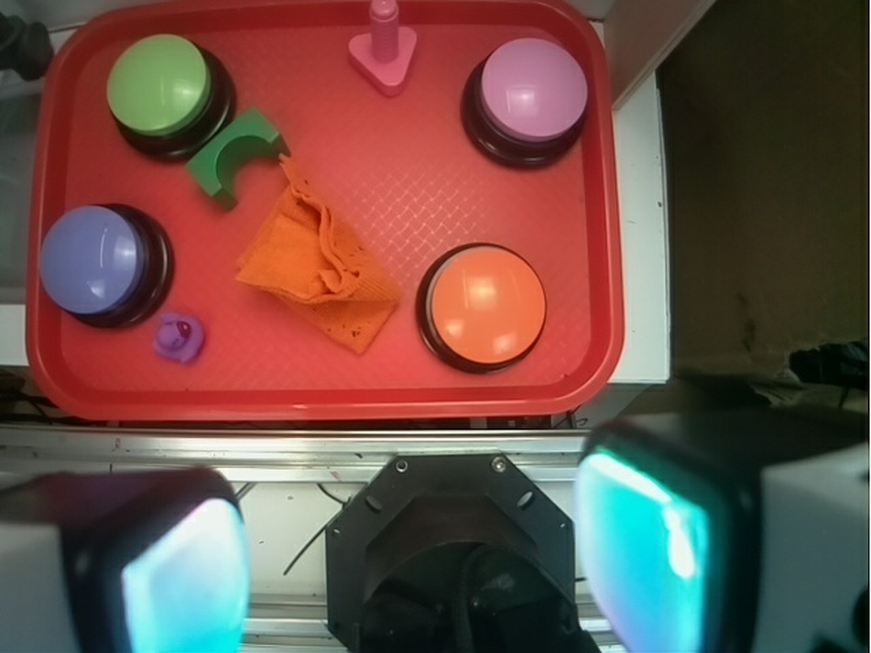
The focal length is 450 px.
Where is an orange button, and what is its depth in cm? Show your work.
Position in the image: (485, 293)
Opposite edges: (428, 308), (545, 308)
Span in the image = 545 - 428 = 117 px
Physical span ~ 7.0 cm
Distance from the camera = focal length * physical span / span in the image = 450 * 7.0 / 117 = 26.9 cm
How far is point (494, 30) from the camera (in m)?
0.305
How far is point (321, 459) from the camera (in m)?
0.280
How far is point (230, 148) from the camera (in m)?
0.268
